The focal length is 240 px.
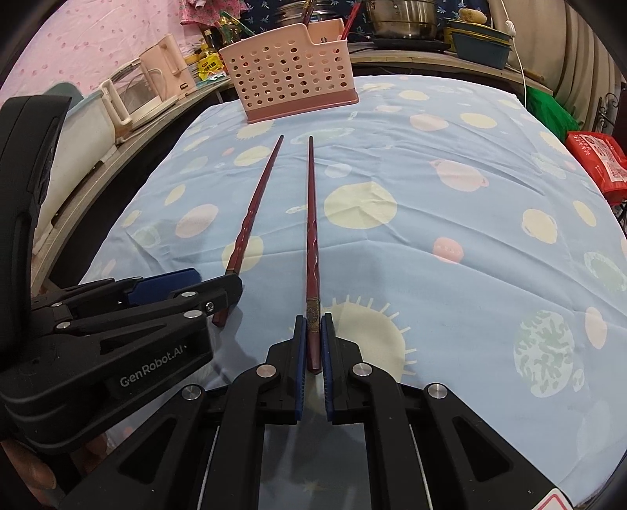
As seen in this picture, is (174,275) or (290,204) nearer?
(174,275)

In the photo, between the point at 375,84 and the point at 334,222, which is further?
the point at 375,84

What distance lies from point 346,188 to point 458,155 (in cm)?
11.7

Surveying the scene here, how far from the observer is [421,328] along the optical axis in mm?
111

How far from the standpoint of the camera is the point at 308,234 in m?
0.162

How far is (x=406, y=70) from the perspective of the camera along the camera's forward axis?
52.9 cm

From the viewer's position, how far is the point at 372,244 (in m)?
0.148

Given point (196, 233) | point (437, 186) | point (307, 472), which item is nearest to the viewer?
point (307, 472)

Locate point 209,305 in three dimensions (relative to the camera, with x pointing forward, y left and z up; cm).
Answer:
(11.4, 5.4, -2.1)

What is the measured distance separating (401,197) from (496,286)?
0.092 metres

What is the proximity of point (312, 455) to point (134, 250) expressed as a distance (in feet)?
0.843

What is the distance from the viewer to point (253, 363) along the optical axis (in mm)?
121

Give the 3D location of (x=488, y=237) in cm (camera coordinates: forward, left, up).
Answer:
(13.0, -11.4, 1.7)

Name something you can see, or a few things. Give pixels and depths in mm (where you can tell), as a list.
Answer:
- kettle (129, 93)
- basket (290, 66): 260 mm
- loose chopstick (250, 219): 187 mm

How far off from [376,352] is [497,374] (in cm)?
6.7

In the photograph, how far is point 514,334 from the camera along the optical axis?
0.094 meters

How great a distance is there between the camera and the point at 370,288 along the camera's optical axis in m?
0.132

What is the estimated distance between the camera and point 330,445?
88 mm
